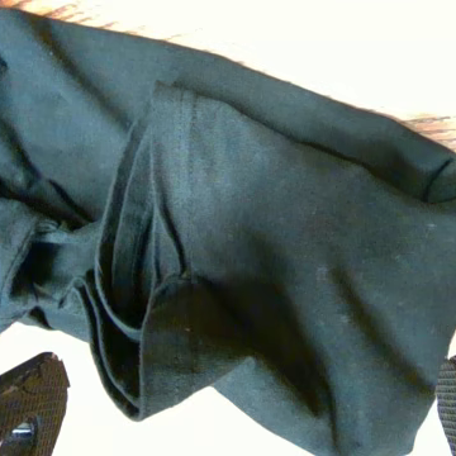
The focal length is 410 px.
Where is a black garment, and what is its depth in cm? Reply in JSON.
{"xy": [118, 194], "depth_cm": 22.1}
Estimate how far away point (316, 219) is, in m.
0.199
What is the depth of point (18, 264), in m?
0.233
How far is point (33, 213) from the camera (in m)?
0.235
